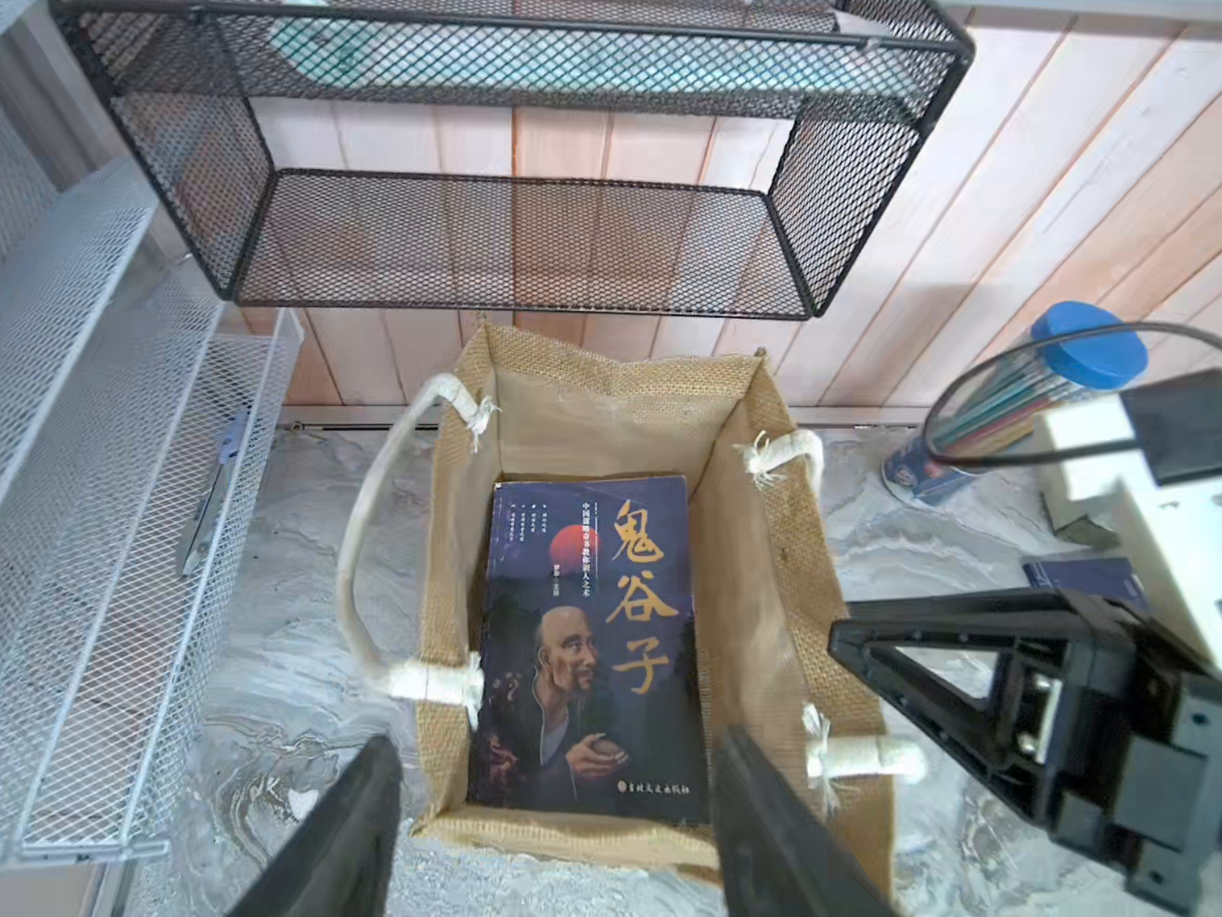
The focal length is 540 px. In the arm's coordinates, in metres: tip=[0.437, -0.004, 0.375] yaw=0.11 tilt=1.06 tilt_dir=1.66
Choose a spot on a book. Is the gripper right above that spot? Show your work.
Book: pixel (588, 740)
Spot straight below the gripper: (534, 807)
Offset right in the picture ≈ 0.032 m
Offset up in the picture ≈ 0.032 m
Picture right, in the arm's axes = (cos(yaw), sin(yaw)) = (cos(0.11), sin(0.11)) = (0.994, 0.110)
Picture up, in the arm's axes = (-sin(yaw), cos(yaw)) = (-0.110, 0.994)
Move = offset right × picture right + offset up × picture up = 0.032 × (0.994, 0.110) + 0.032 × (-0.110, 0.994) = (0.028, 0.035) m
New position = tip + move = (0.437, -0.004) + (0.028, 0.035) = (0.465, 0.031) m
Length of the move = √(0.028² + 0.035²) = 0.045 m
Lined up (within 0.02 m)? 0.045 ≥ 0.02, so no
